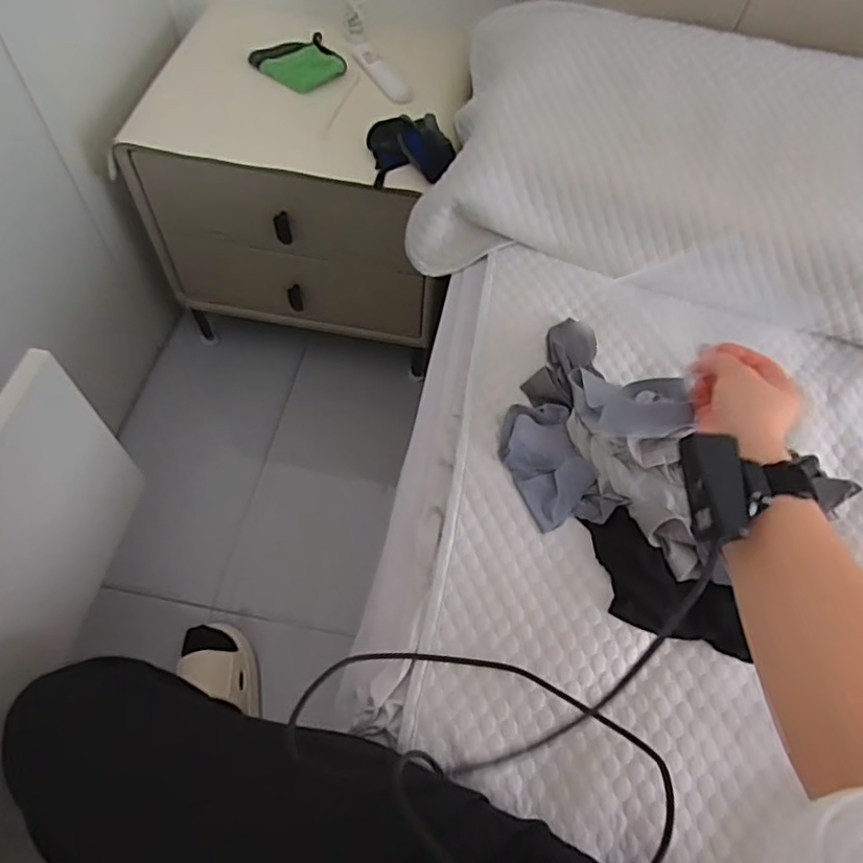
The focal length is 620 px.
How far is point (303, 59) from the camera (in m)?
0.950
